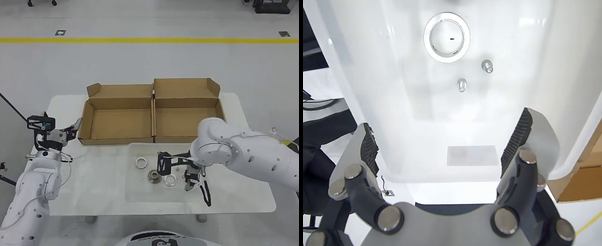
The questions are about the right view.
- Which is closer to where the photo was taken from, the point at (502, 135) or the point at (333, 17)? Format: JSON
- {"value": "point at (333, 17)"}
- Identify whichever of the point at (524, 196) and the point at (589, 160) lies farther from the camera. Format: JSON
- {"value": "point at (589, 160)"}
- Note to self: check how much farther the point at (473, 135) is from the camera than the point at (339, 69). Measure in cm. No need to be exact. Format: JSON
- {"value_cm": 16}
- Estimate the distance between the camera and the point at (339, 54). Measure in cm. No need to be exact. Format: JSON
- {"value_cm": 9}
- How much is the distance from the point at (524, 196) to the point at (473, 135)? Measure in cm. No need to be exact. Format: JSON
- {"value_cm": 19}
- Give an estimate of the distance between the point at (333, 17) and the point at (339, 54). Measure in cm. No need to be exact. Format: JSON
- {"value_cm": 11}
